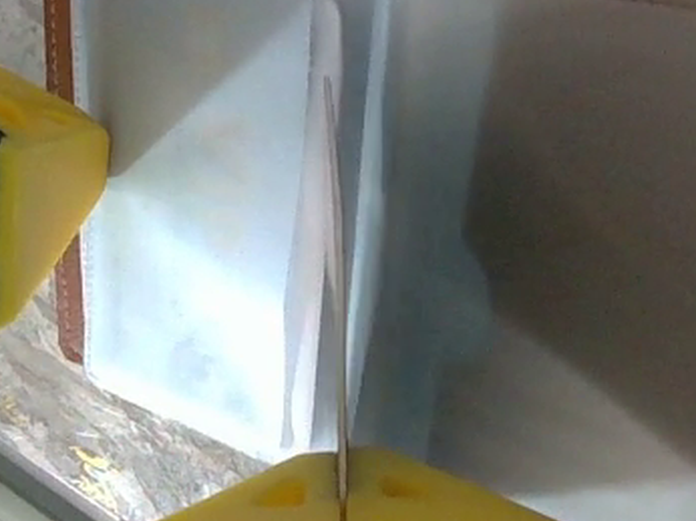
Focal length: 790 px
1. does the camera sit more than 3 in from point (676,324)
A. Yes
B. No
A.
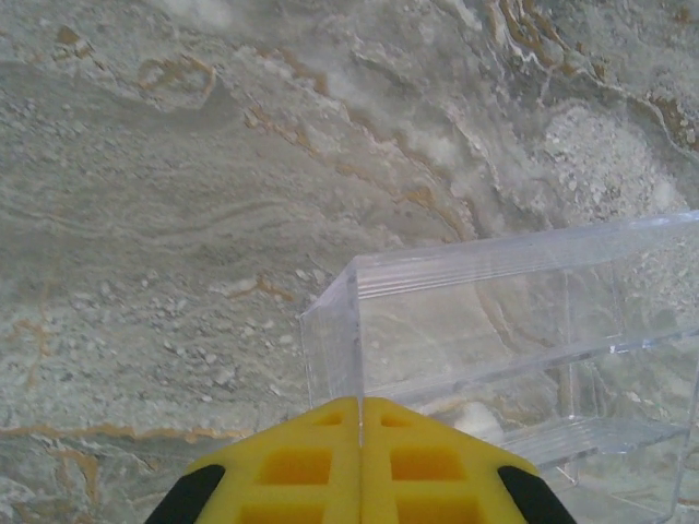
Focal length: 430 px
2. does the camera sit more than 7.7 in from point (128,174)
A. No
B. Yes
A.
